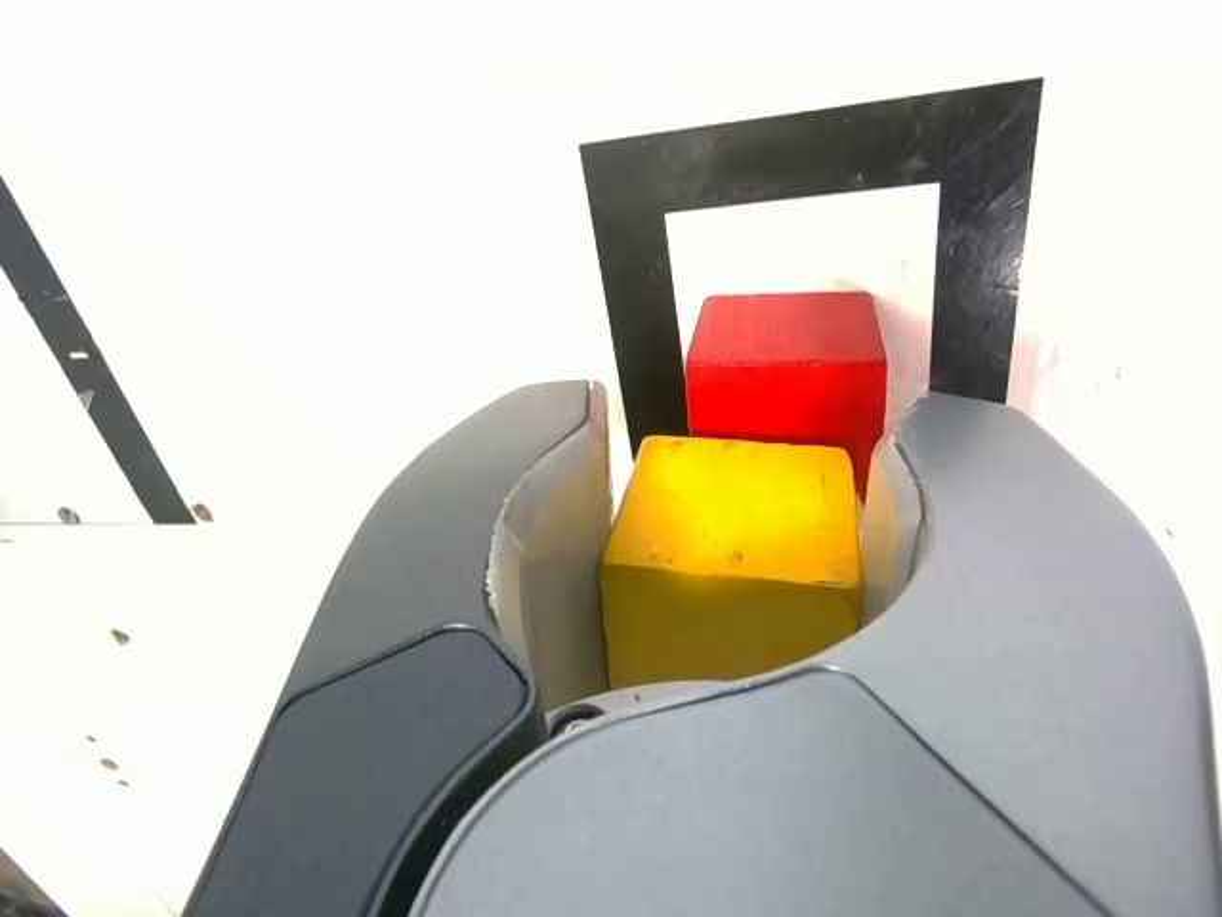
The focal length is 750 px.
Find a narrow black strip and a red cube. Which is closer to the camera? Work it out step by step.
Narrow black strip: at (81, 362), depth ≈ 24.3 cm
Red cube: at (787, 369), depth ≈ 14.6 cm
Comparison: 14.6 < 24.3
Closer to the camera: red cube
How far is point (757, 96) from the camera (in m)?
0.159
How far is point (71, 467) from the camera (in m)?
0.272
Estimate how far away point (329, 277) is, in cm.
20.6
